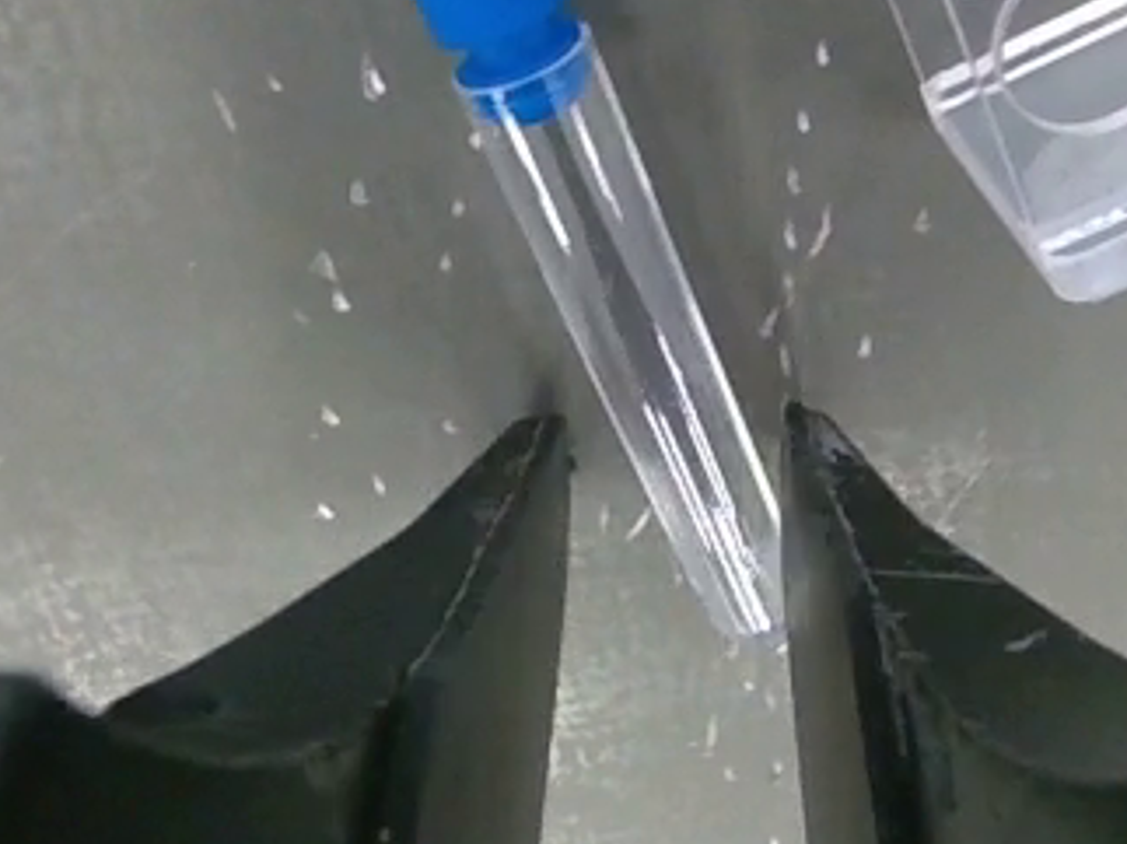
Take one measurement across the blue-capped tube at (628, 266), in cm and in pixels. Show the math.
Physical span ≈ 1.4 cm
Edge pixels: (553, 300), (674, 246)
Span in pixels = √((674 − 553)² + (300 − 246)²) = 133 px
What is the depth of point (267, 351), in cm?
14.1
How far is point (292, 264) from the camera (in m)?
0.137
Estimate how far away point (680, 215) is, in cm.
13.9
